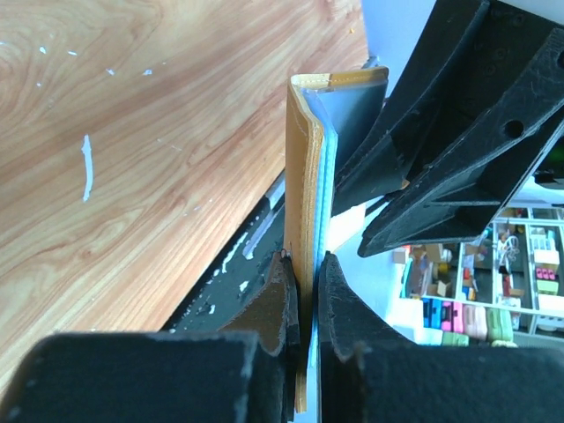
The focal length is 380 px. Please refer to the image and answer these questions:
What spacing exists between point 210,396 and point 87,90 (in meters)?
0.21

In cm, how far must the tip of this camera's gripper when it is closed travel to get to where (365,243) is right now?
2.6

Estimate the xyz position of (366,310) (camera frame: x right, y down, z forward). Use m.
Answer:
(0.020, 0.023, 0.089)

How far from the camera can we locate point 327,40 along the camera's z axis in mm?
475

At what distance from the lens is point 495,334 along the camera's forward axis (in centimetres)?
390.8

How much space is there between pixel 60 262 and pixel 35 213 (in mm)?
26

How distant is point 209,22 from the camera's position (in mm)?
282

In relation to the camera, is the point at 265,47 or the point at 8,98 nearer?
the point at 8,98

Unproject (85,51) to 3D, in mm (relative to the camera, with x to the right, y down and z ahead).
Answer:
(-99, -81, 201)

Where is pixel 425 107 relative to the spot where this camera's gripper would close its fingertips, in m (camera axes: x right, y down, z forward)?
(0.058, -0.070, 0.031)

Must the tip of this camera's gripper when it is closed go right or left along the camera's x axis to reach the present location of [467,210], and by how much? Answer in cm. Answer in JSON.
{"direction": "right", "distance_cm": 8.5}

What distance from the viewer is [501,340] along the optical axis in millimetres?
3853

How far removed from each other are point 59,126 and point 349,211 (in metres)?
0.15

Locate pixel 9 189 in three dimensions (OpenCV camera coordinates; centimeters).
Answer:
(-11.7, -1.0, 17.3)

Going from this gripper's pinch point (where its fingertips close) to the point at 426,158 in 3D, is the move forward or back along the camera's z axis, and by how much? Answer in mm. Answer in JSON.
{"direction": "forward", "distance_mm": 56}

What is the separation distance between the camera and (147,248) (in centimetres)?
24.0

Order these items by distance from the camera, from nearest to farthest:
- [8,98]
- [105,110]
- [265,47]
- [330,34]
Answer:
1. [8,98]
2. [105,110]
3. [265,47]
4. [330,34]

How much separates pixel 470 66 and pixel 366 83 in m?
0.05

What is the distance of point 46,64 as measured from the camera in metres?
0.18

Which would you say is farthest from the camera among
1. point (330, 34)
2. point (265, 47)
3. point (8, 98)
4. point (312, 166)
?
point (330, 34)

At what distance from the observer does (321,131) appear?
103mm

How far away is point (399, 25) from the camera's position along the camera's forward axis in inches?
25.22

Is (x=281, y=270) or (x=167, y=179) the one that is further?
(x=167, y=179)

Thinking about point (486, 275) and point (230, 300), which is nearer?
point (230, 300)

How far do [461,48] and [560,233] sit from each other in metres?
5.42

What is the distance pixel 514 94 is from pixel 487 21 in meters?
0.04

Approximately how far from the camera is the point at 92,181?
0.680ft
